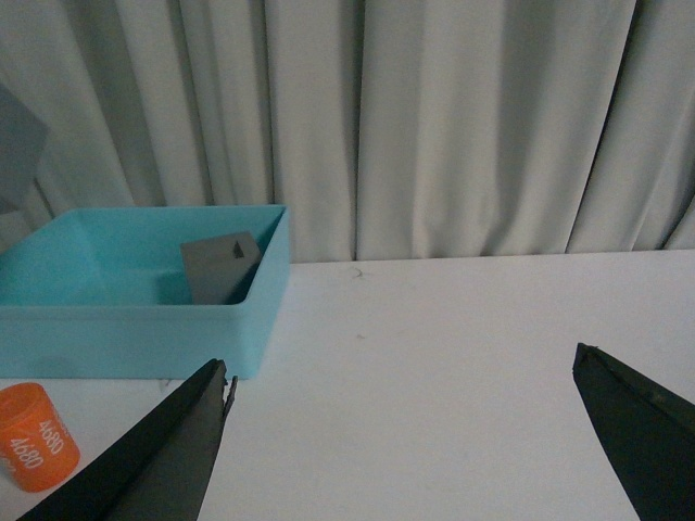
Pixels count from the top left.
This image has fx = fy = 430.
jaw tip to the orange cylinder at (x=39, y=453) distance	0.36 metres
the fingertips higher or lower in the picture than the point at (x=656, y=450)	higher
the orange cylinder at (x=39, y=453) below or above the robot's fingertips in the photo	below
